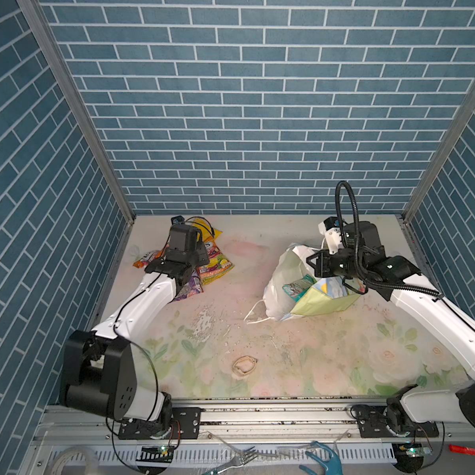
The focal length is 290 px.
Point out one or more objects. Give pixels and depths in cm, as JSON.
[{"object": "beige rubber band", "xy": [238, 373], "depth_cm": 82.0}, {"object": "white corrugated hose", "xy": [86, 453], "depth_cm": 70.4}, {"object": "aluminium base rail", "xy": [240, 419], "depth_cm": 76.9}]
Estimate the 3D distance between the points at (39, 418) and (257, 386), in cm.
57.4
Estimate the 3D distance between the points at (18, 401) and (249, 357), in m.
0.57
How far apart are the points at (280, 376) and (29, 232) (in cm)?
76.4
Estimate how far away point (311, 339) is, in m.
0.91
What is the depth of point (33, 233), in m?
0.74
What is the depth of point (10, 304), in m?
0.66
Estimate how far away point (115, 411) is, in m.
0.43
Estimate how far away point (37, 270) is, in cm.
75.2
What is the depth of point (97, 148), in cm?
101.4
